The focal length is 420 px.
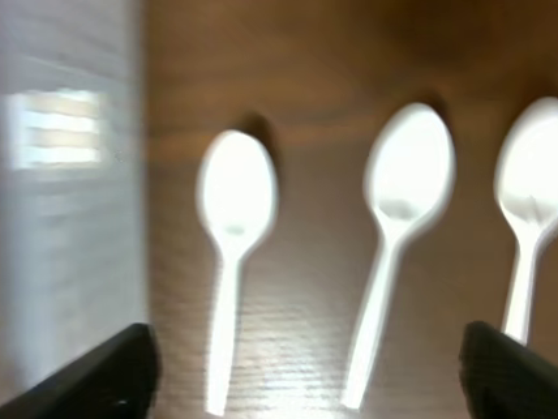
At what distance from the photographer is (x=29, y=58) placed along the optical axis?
253 millimetres

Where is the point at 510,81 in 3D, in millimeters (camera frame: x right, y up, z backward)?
(115, 63, -201)

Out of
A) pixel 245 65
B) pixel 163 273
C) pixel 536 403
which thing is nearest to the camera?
pixel 536 403

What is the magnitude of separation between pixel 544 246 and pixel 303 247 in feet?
0.41

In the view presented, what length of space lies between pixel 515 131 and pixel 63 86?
0.25 metres

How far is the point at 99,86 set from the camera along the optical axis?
248 mm

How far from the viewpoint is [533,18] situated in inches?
7.71

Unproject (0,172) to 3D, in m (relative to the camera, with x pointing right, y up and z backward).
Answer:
(-0.170, 0.023, -0.267)

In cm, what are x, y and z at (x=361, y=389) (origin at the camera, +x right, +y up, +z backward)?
(4.7, -10.1, -23.7)

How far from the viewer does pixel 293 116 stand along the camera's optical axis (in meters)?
0.23

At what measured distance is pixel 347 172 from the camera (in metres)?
0.22

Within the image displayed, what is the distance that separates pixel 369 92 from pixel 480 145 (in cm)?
6.3

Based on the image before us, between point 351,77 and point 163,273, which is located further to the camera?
point 163,273

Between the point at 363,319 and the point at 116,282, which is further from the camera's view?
the point at 116,282

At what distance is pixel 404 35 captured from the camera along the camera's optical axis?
0.688 ft

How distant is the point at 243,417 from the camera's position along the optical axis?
254 mm

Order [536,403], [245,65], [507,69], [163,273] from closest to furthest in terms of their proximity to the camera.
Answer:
[536,403] < [507,69] < [245,65] < [163,273]

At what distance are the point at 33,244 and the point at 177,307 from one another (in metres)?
0.10

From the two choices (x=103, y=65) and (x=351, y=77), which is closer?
(x=351, y=77)

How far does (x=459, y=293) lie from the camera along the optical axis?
219 mm

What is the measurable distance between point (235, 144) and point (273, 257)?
0.217ft

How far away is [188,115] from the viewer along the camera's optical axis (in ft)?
0.78

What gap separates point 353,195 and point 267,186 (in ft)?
0.15
